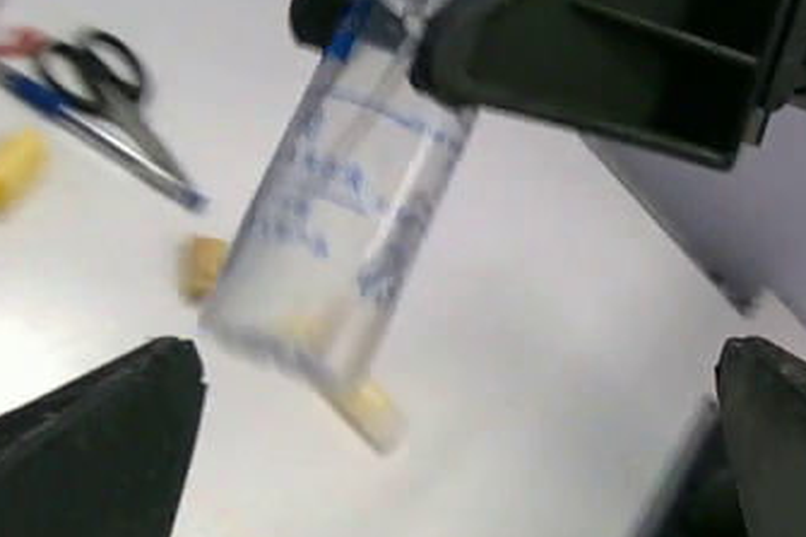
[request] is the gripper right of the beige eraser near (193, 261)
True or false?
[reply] true
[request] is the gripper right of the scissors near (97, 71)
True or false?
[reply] true
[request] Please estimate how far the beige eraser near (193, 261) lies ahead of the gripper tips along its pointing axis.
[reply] 8.6 in
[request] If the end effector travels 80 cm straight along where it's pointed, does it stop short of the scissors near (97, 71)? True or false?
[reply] false
